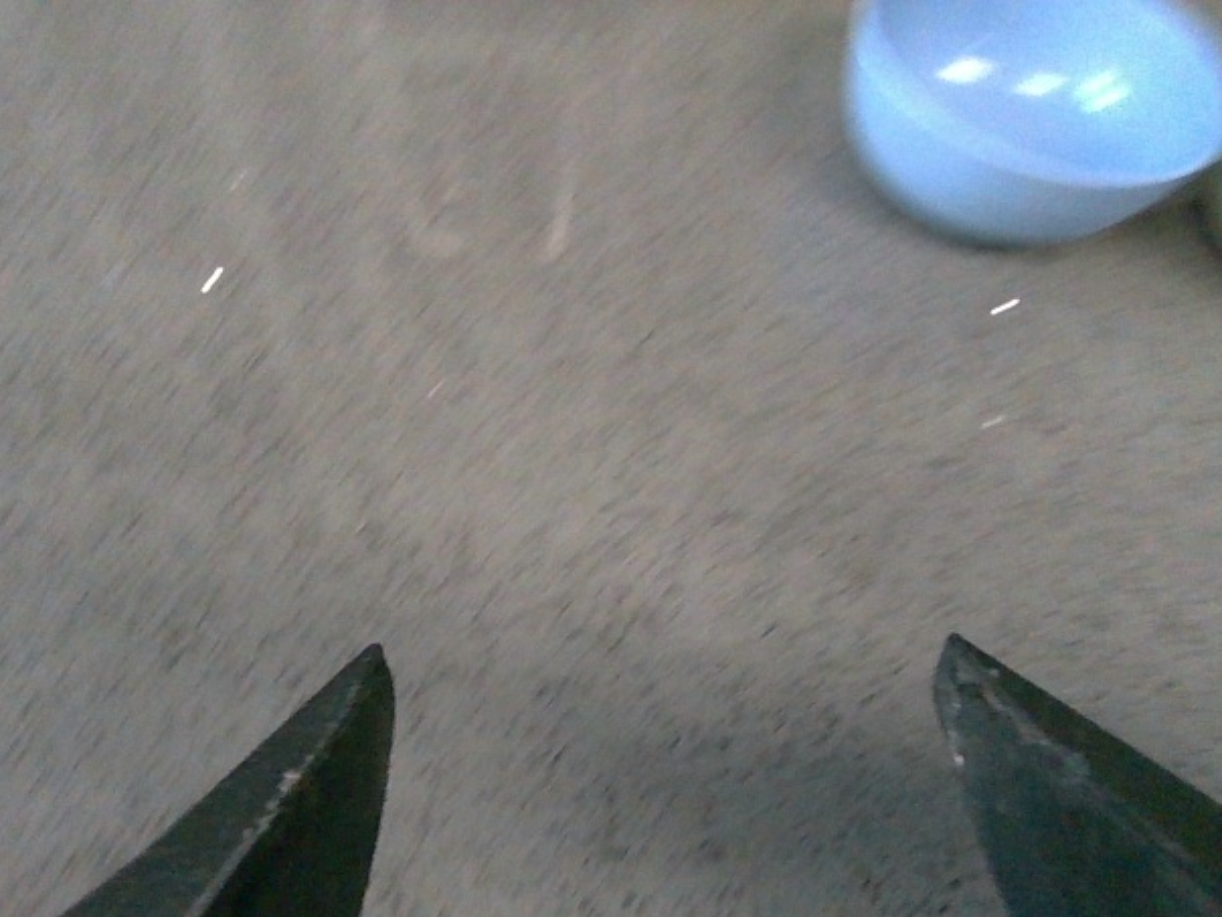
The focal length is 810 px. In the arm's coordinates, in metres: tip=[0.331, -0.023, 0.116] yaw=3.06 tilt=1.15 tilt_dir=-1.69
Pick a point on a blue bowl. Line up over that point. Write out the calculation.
Blue bowl: at (1022, 122)
Going straight down, the gripper lands at: (555, 863)
Gap right in the picture ≈ 0.186 m
Gap up in the picture ≈ 0.286 m
Picture right, in the arm's axes = (cos(yaw), sin(yaw)) = (cos(3.06), sin(3.06)) = (-0.997, 0.082)
Picture up, in the arm's axes = (-sin(yaw), cos(yaw)) = (-0.082, -0.997)
Move = gap right · picture right + gap up · picture up = 0.186 · (-0.997, 0.082) + 0.286 · (-0.082, -0.997) = (-0.209, -0.270) m
New position = tip + move = (0.331, -0.023) + (-0.209, -0.270) = (0.122, -0.293) m
Distance to move = √((-0.209)² + (-0.270)²) = 0.341 m
Already lined up (within 0.02 m)? 0.341 ≥ 0.02, so no
